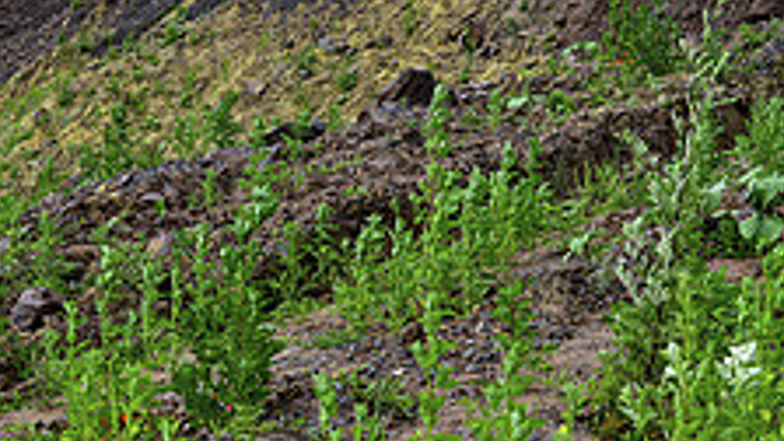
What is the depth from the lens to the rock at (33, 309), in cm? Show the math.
Opposite edges: (10, 309), (62, 309)
Real span across the line of sight ≈ 30.1 cm
Span in pixels = 62 - 10 = 52 px
Focal length ≈ 1110 px
Distance = focal length × real span / span in pixels = 1110 × 30.1 / 52 = 642.5 cm
